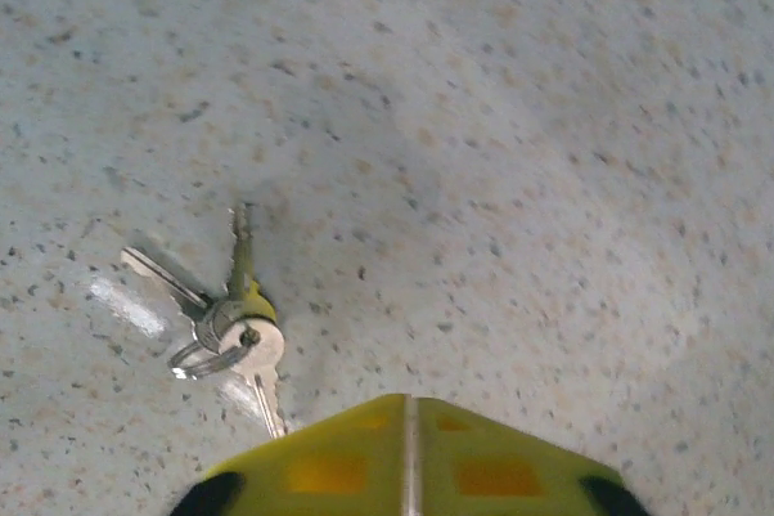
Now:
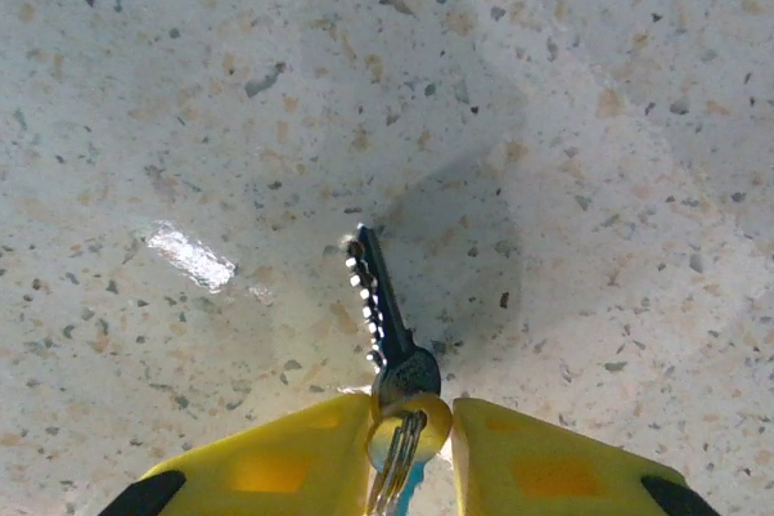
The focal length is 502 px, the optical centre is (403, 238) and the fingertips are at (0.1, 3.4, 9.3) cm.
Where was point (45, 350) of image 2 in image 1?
[11, 305]
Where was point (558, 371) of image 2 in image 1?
[404, 329]
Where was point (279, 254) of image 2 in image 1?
[198, 233]
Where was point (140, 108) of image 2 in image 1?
[104, 127]
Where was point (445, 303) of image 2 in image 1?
[319, 274]
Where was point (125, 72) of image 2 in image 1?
[96, 102]
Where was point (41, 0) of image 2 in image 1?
[42, 53]
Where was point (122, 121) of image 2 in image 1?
[90, 135]
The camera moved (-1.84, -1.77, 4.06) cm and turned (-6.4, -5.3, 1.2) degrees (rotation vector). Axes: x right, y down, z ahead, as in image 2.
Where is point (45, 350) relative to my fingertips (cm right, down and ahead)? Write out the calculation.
Same point in image 1: (11, 305)
Lens distortion: small
Corrected for the turn = (11, 305) rotated by (6.4, 5.3, -1.2) degrees = (85, 253)
Disparity in y = 253 - 350 = -97 px
Pixels from centre = 253 - 238 = 15 px
Depth = (focal length * move down - pixels from centre * move ahead) / disparity = (502 * (-1.77) - 15 * 4.06) / (-97) = (-888.54 - 60.9) / (-97) = -949.44 / (-97) = 9.8 cm
Right of the camera = (x - centre x) * depth / focal length = (45 - 403) * 9.8 / 502 = -7.0 cm
Down from the camera = (y - centre y) * depth / focal length = (350 - 238) * 9.8 / 502 = 2.2 cm
From the fingertips = (right, down, depth) - fingertips = (-7.0, 2.2, 9.8) - (0.1, 3.4, 9.3) = (-7.1, -1.2, 0.5) cm
Would the fingertips close on that exact spot? no
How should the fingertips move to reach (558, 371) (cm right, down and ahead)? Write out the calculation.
Same point in image 1: (404, 329)
Lens distortion: small
Corrected for the turn = (404, 329) rotated by (6.4, 5.3, -1.2) degrees = (452, 272)
Disparity in x = 452 - 558 = -106 px
Pixels from centre = 452 - 403 = 49 px
Depth = (focal length * move right - pixels from centre * move ahead) / disparity = (502 * (-1.84) - 49 * 4.06) / (-106) = (-923.68 - 198.94) / (-106) = -1122.62 / (-106) = 10.6 cm
Right of the camera = (x - centre x) * depth / focal length = (558 - 403) * 10.6 / 502 = 3.3 cm
Down from the camera = (y - centre y) * depth / focal length = (371 - 238) * 10.6 / 502 = 2.8 cm
From the fingertips = (right, down, depth) - fingertips = (3.3, 2.8, 10.6) - (0.1, 3.4, 9.3) = (3.2, -0.6, 1.3) cm
Would the fingertips close on that exact spot? maybe
